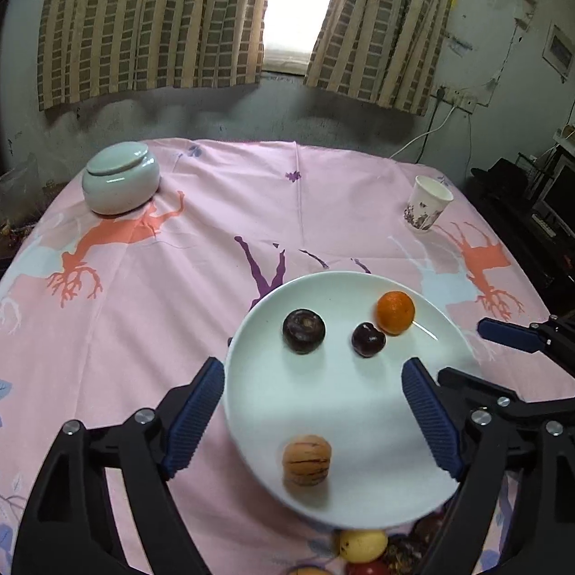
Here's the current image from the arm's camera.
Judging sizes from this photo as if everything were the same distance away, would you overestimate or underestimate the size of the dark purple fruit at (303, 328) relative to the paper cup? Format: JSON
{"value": "overestimate"}
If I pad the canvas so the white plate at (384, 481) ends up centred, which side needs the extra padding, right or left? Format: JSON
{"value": "right"}
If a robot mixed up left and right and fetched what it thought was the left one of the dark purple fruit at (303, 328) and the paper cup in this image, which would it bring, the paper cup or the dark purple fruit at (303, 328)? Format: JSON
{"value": "the paper cup"}
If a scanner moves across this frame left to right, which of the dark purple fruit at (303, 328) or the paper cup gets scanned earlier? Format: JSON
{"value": "the dark purple fruit"}
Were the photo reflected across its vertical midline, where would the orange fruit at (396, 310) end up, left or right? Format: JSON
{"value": "left"}
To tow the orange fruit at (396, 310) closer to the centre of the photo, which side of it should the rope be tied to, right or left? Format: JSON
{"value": "left"}
